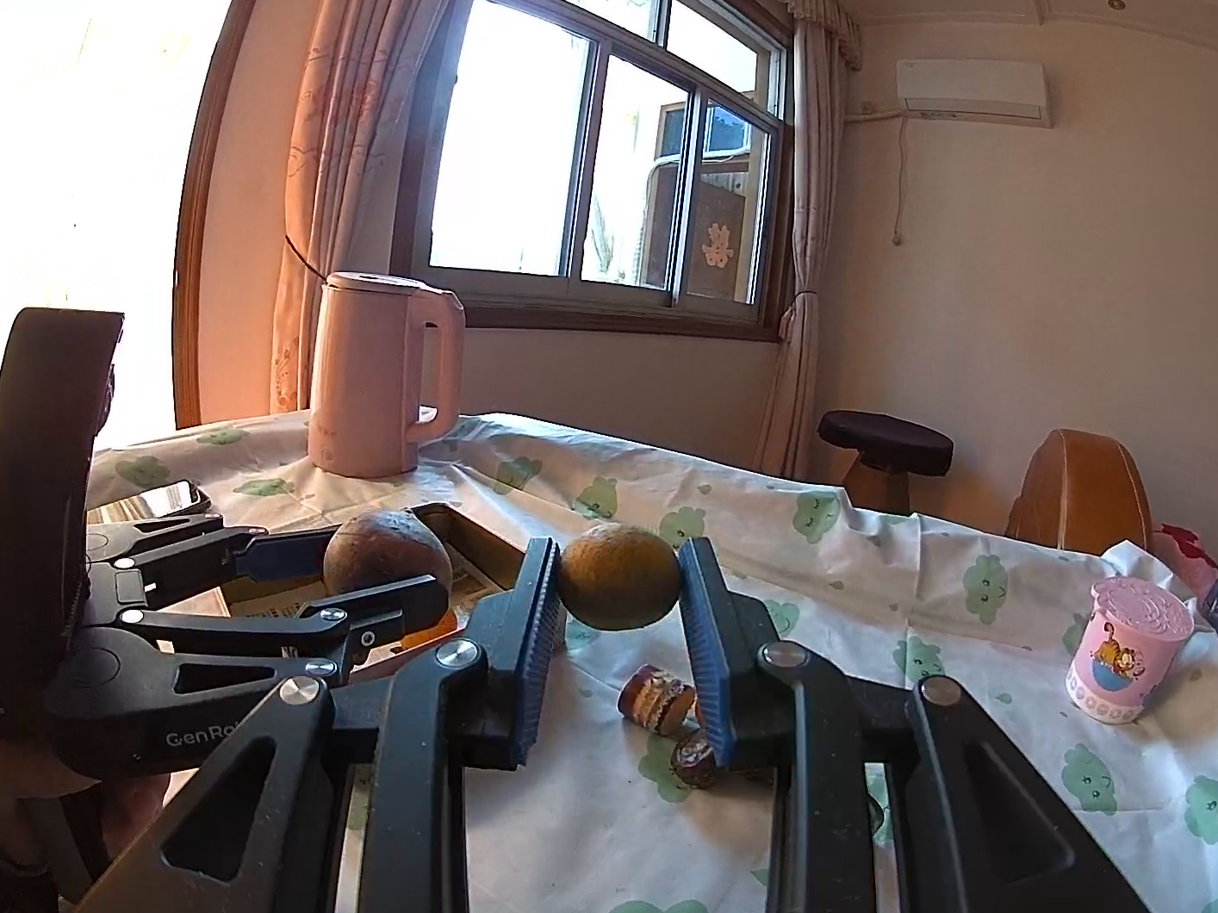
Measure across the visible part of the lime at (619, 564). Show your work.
Physical span ≈ 2.3 cm
Edges: (619, 524), (619, 630)
Span in the image = 630 − 524 = 106 px
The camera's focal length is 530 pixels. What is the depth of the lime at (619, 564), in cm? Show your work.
Depth = focal length × physical span ÷ span in the image = 530 × 2.3 ÷ 106 = 11.5 cm
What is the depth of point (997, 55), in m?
1.59
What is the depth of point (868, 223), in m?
2.31
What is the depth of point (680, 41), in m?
1.80
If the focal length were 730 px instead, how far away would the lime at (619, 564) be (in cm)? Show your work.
Depth = focal length × physical span ÷ span in the image = 730 × 2.3 ÷ 106 = 15.8 cm
